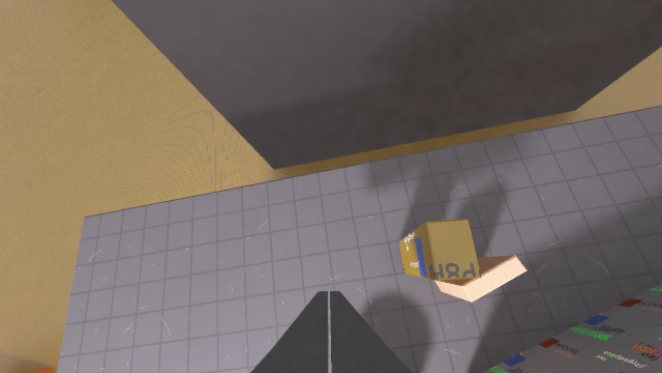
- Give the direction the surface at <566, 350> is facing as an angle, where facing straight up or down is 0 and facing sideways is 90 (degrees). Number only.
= 90
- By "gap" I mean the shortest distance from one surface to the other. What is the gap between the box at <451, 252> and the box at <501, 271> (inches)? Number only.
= 0.3
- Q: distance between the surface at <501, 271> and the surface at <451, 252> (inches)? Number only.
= 2.1
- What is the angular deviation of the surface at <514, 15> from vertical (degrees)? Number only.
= 0
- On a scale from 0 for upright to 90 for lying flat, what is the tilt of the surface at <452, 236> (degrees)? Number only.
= 90
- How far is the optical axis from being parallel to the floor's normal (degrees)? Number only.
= 19
